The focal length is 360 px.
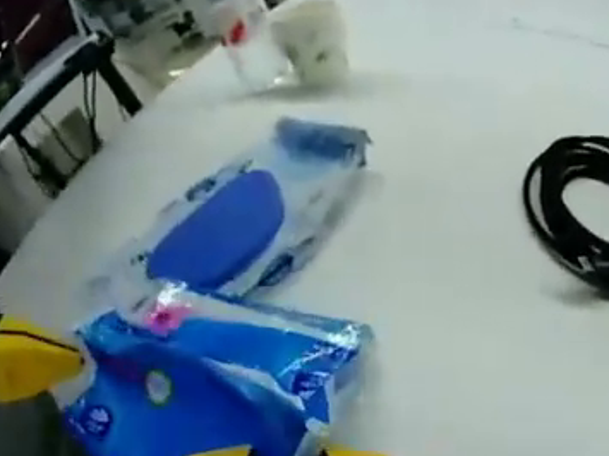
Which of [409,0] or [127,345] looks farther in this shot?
[409,0]

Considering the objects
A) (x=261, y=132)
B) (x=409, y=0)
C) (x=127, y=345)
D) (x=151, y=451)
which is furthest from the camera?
(x=409, y=0)

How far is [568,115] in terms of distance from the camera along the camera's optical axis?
0.227m

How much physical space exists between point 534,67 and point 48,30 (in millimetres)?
669

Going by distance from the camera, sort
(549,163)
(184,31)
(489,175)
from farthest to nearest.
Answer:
(184,31) → (489,175) → (549,163)

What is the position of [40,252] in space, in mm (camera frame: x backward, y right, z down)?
(-346, -310, 20)

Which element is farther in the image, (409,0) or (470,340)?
(409,0)

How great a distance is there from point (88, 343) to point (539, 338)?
0.216 m

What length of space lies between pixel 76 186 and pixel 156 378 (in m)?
0.399

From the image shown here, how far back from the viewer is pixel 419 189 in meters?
0.221

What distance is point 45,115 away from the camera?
1407 mm

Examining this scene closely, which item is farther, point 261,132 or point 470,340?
point 261,132

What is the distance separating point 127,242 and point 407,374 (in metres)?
0.235

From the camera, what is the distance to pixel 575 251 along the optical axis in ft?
0.495

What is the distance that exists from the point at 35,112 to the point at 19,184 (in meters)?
1.058

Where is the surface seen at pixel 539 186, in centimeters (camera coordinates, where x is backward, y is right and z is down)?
(-19.3, 14.7, -3.1)

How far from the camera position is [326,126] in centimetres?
23.7

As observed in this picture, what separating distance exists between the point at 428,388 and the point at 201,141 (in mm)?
312

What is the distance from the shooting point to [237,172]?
279mm

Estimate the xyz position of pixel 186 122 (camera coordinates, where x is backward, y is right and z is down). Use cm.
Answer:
(-40.7, -13.8, -12.9)

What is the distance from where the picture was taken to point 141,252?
0.252 metres

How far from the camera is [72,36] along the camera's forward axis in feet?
1.329

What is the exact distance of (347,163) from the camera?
226mm
